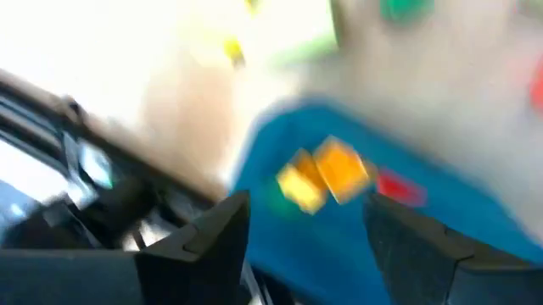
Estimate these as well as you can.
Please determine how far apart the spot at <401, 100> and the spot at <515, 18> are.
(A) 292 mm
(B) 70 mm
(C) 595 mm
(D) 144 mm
B
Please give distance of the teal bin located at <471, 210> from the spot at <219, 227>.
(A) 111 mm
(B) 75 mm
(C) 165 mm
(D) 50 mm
C
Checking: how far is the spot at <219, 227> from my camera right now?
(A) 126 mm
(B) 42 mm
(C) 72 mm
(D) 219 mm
C
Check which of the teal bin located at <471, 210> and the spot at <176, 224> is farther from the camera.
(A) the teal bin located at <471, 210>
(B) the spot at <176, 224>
B
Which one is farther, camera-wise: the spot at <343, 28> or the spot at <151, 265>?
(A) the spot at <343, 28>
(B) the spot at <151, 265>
A
